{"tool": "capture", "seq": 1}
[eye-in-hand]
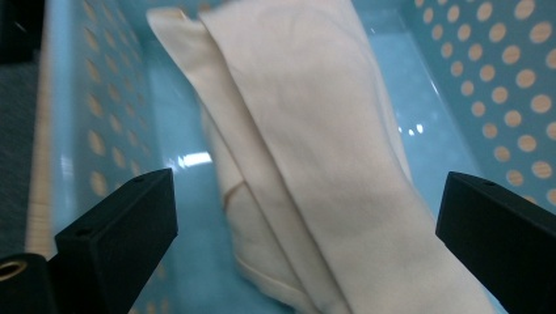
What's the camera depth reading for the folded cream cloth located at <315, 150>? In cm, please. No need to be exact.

13 cm

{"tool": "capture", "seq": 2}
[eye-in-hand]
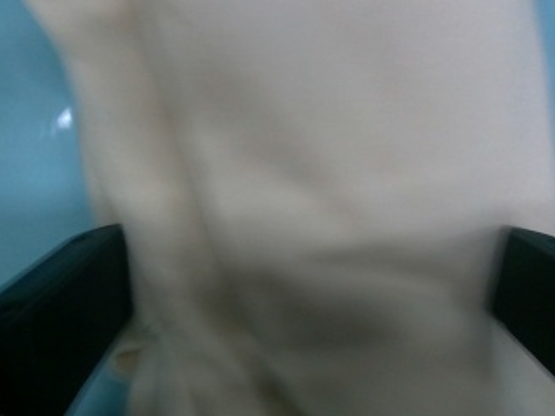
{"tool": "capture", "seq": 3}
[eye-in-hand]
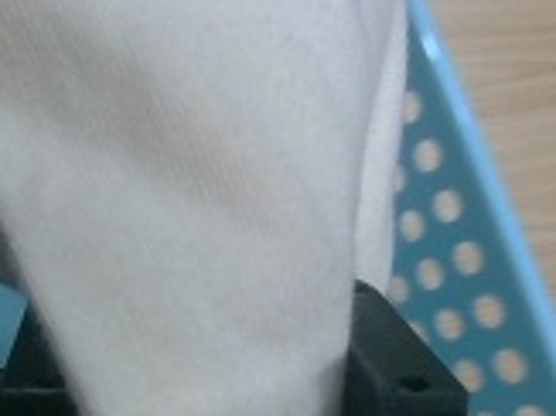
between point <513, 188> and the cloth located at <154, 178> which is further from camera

point <513, 188>

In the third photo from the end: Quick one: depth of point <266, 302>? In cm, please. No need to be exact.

15 cm

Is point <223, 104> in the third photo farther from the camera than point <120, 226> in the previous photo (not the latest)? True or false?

false

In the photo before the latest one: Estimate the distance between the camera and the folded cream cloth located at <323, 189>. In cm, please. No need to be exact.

9 cm

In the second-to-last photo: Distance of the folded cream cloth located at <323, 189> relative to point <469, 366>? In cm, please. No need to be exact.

6 cm

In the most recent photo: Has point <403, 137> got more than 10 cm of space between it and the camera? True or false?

true

